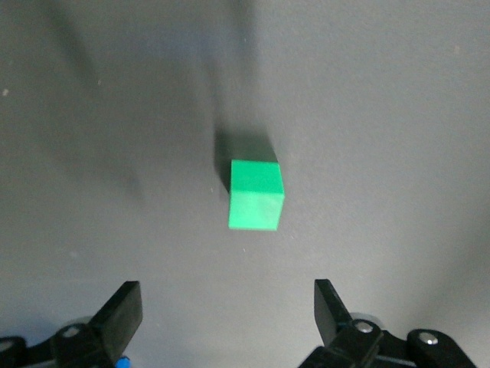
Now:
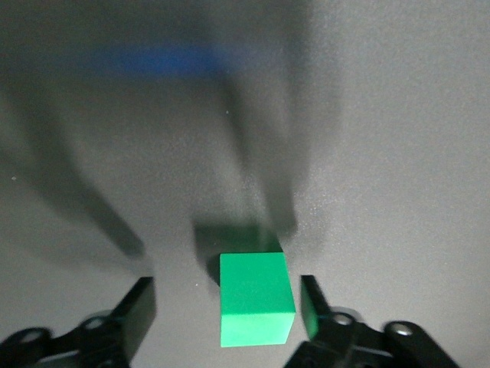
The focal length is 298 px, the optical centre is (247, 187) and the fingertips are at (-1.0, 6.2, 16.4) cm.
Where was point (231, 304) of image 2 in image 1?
[238, 186]
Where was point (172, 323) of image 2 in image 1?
[187, 219]
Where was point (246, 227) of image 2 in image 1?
[252, 136]
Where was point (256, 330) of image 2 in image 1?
[255, 208]
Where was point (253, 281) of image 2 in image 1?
[256, 176]
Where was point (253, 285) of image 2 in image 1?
[255, 177]
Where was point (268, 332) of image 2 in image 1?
[264, 214]
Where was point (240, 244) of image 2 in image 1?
[247, 152]
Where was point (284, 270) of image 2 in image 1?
[278, 172]
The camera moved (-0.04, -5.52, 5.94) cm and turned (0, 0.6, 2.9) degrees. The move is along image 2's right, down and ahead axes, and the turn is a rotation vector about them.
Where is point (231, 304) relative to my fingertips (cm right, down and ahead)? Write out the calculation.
Match in image 1: (238, 186)
Lens distortion: small
With the camera's turn undone = (238, 186) rotated by (0, -0.6, -2.9) degrees = (235, 187)
Shift in y = 187 - 304 = -117 px
Pixels from centre = 187 - 187 = 0 px
Depth = (focal length × move down - pixels from centre × move ahead) / shift = (298 × (-5.52) - 0 × 5.94) / (-117) = (-1644.96 - 0) / (-117) = -1644.96 / (-117) = 14.1 cm
Right of the camera = (x - centre x) × depth / focal length = (231 - 247) × 14.1 / 298 = -0.8 cm
Down from the camera = (y - centre y) × depth / focal length = (304 - 187) × 14.1 / 298 = 5.5 cm
Offset = (right, down, depth) - fingertips = (-0.8, 5.5, 14.1) - (-1.0, 6.2, 16.4) = (0.2, -0.7, -2.3) cm
Between the fingers? yes
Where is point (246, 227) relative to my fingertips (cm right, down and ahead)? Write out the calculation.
Match in image 1: (252, 136)
Lens distortion: small
With the camera's turn undone = (252, 136) rotated by (0, -0.6, -2.9) degrees = (246, 136)
Shift in y = 136 - 227 = -91 px
Pixels from centre = 136 - 187 = -51 px
Depth = (focal length × move down - pixels from centre × move ahead) / shift = (298 × (-5.52) - (-51) × 5.94) / (-91) = (-1644.96 - (-302.94)) / (-91) = -1342.02 / (-91) = 14.7 cm
Right of the camera = (x - centre x) × depth / focal length = (246 - 247) × 14.7 / 298 = 0.0 cm
Down from the camera = (y - centre y) × depth / focal length = (227 - 187) × 14.7 / 298 = 2.0 cm
Offset = (right, down, depth) - fingertips = (0.0, 2.0, 14.7) - (-1.0, 6.2, 16.4) = (1.0, -4.2, -1.7) cm
Between the fingers? no
